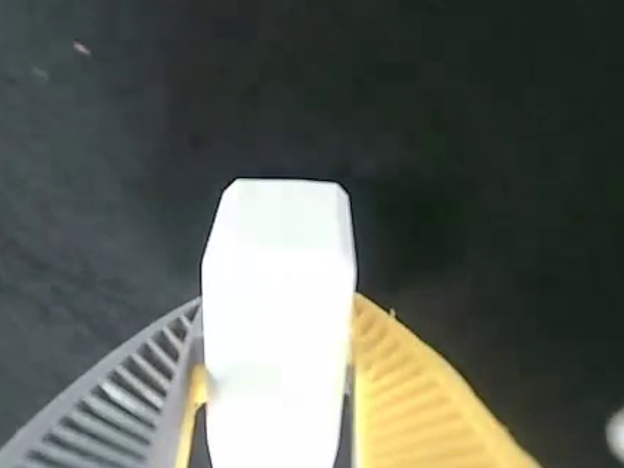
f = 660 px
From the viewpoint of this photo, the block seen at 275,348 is 10.3 cm away.
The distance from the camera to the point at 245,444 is 11.6 cm.
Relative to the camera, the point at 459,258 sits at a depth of 12.5 cm.
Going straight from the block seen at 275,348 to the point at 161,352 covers 1.9 cm.
